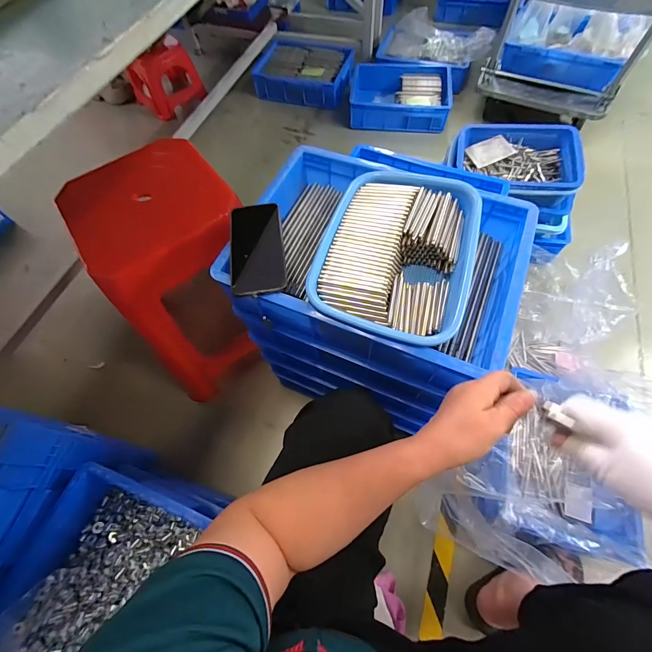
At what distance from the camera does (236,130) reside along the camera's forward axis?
4.557 ft

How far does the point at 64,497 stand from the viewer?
0.531 metres

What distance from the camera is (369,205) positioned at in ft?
1.730

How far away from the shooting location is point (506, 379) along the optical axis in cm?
33.8

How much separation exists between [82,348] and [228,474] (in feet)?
2.133

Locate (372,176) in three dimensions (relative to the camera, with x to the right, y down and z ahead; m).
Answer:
(0.074, -0.240, 0.529)

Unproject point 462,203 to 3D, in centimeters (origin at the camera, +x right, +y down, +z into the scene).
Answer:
(21.1, -18.9, 50.7)

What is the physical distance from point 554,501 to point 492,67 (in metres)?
1.436

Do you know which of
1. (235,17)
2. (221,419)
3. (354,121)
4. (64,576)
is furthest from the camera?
(235,17)

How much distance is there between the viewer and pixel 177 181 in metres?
0.658

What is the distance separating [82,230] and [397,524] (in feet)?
2.809

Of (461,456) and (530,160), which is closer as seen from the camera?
(461,456)

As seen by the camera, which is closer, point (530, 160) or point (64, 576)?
point (64, 576)

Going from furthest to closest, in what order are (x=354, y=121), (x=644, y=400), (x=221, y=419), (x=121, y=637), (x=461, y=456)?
(x=354, y=121)
(x=221, y=419)
(x=644, y=400)
(x=461, y=456)
(x=121, y=637)

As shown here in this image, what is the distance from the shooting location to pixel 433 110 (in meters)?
1.308

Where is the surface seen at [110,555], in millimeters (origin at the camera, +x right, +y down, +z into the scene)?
(-346, 368, 529)

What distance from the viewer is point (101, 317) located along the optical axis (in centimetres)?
109.4

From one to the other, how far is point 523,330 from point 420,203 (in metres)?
0.599

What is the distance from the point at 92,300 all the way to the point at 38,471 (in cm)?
65.6

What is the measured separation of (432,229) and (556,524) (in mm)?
649

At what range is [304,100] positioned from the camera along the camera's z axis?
1488 millimetres

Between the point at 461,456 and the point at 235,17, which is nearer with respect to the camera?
the point at 461,456

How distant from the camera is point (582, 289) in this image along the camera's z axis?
0.781m
